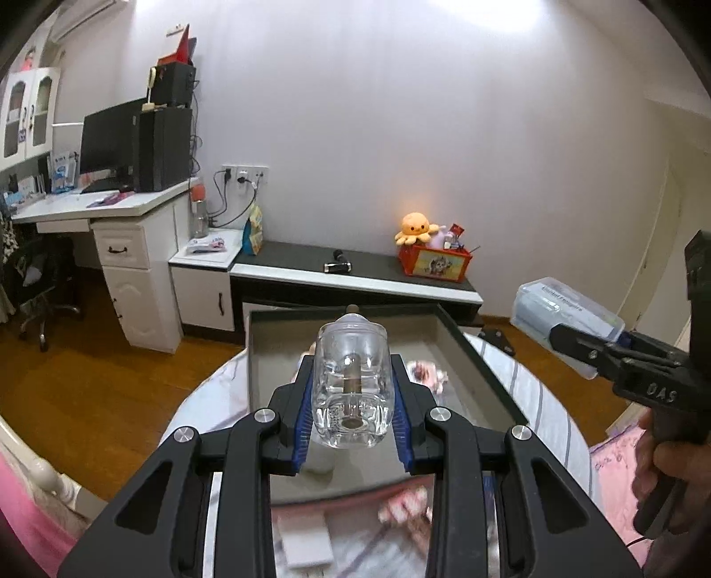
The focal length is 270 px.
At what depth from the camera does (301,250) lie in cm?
136.2

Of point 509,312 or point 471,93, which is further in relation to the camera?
point 509,312

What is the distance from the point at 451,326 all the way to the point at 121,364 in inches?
55.81

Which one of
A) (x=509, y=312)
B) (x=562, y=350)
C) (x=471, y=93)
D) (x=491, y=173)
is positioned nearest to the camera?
(x=562, y=350)

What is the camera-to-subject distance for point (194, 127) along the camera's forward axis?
3.395ft

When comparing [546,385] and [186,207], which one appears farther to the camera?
[546,385]

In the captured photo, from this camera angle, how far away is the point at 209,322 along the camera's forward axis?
120.9 centimetres

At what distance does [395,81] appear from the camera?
1.004 m

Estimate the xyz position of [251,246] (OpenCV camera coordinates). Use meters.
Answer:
(-0.455, -0.212, 1.207)

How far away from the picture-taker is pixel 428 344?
0.410 meters

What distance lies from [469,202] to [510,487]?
5.060 feet

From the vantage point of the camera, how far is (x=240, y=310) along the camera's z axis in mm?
1189

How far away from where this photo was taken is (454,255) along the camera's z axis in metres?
1.271

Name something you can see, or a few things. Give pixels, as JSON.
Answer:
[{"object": "clear bottle", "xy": [351, 378]}, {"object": "gray tray", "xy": [480, 356]}]

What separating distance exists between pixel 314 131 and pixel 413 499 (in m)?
1.349

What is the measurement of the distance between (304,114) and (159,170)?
703 millimetres

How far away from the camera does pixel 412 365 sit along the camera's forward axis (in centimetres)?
33.0

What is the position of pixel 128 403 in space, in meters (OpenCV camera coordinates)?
(-0.948, 0.475, 0.816)
